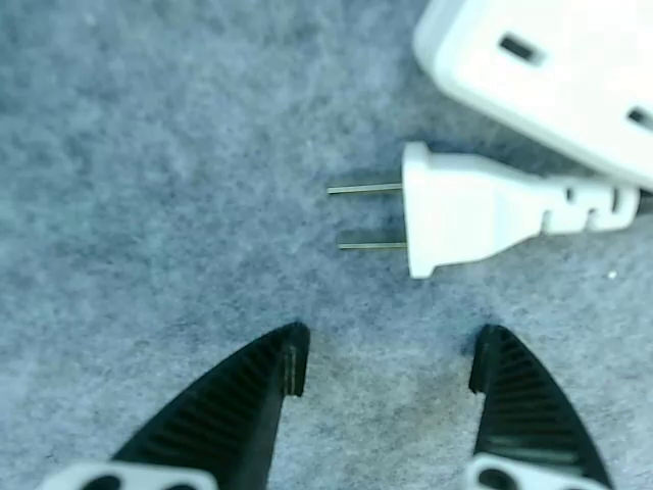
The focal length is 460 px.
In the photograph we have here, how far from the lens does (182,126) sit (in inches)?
3.64

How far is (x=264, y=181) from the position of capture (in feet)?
0.327

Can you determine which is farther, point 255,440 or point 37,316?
point 37,316

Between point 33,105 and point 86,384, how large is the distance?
0.079 metres

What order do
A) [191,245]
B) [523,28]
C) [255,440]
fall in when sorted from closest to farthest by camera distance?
[523,28]
[255,440]
[191,245]

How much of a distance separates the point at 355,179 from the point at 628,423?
122 mm

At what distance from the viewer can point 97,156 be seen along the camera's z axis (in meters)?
0.094

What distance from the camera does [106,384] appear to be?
13.1 cm

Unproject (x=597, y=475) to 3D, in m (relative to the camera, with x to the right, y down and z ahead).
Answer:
(0.041, 0.037, 0.074)

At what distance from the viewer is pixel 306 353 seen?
11.8 cm

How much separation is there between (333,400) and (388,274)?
0.048 meters

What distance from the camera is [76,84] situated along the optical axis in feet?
0.286

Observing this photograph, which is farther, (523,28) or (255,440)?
(255,440)

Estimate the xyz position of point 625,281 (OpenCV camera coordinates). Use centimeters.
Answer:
(7.2, 0.9, 11.6)

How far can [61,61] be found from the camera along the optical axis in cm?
8.5

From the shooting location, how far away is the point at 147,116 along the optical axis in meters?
0.091

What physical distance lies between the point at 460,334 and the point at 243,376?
59mm

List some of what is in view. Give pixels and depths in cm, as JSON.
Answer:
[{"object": "outlet", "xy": [551, 71], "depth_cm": 6.8}, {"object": "prongs", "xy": [368, 190], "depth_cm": 9.6}]
